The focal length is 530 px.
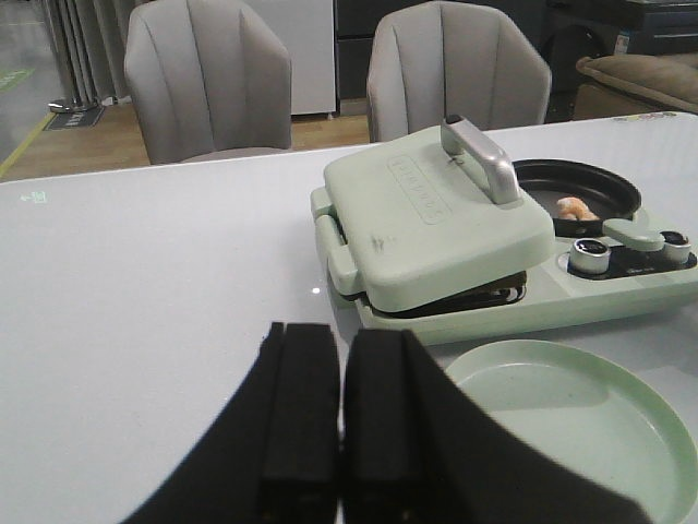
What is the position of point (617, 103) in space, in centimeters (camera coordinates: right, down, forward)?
(85.4, -42.9, 172.0)

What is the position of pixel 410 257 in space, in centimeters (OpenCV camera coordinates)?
(5.0, 1.6, 43.9)

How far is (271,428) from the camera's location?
8.0cm

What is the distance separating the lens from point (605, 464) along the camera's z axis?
0.38m

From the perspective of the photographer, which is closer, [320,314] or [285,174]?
[320,314]

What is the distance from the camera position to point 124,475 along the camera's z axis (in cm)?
38.7

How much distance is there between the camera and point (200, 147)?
1.72 metres

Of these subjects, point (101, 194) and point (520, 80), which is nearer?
point (101, 194)

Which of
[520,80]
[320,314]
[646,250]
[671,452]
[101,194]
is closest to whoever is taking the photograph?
[671,452]

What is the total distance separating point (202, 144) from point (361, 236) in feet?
4.49

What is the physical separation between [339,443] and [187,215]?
0.69 m

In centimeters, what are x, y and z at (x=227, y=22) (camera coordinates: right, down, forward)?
(-37.4, -65.6, 164.3)

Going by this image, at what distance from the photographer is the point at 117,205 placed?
764 millimetres

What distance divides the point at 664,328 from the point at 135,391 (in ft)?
1.60

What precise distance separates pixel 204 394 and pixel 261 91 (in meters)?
1.37

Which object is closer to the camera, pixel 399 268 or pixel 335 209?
pixel 399 268

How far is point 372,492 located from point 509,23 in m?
1.49

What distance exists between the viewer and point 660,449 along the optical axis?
1.271ft

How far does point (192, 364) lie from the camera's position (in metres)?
0.48

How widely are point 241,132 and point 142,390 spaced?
1.39 meters

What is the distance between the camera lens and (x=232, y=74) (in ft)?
5.49

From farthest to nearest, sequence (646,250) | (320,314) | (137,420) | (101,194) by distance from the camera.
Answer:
(101,194) > (320,314) > (646,250) > (137,420)

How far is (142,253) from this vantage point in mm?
652
